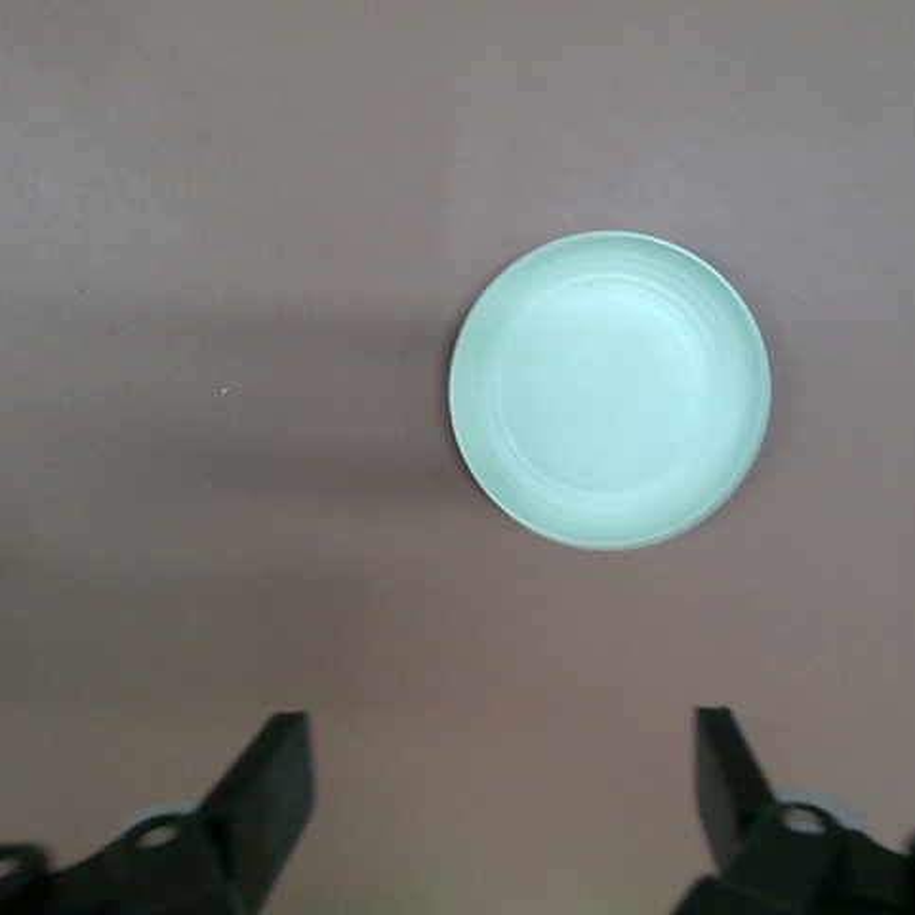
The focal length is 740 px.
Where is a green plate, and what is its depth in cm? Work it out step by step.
Pixel: (612, 380)
Endpoints: (450, 389), (769, 389)
Size in the image = 769 - 450 = 319 px
Physical size: about 22.5 cm
Distance = focal length * physical size / size in the image = 740 * 22.5 / 319 = 52.2 cm
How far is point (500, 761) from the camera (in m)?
0.62
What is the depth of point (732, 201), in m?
0.51
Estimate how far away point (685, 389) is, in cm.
53.4
